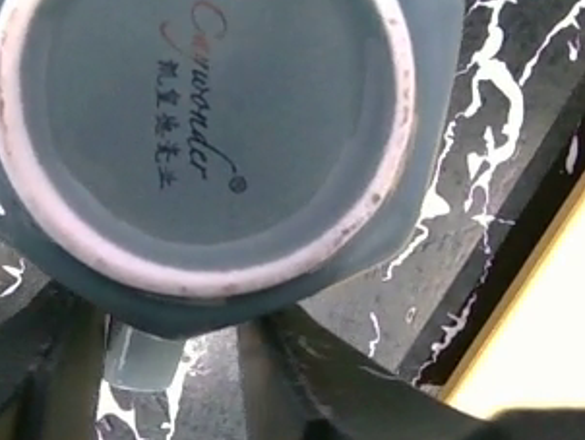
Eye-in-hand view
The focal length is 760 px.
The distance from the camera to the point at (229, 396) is 22.2 cm.
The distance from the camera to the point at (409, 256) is 21.6 cm.
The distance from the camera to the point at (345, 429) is 6.9 cm.
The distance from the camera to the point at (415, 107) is 8.8 cm.
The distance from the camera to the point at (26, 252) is 8.6 cm.
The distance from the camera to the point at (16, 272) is 19.9 cm.
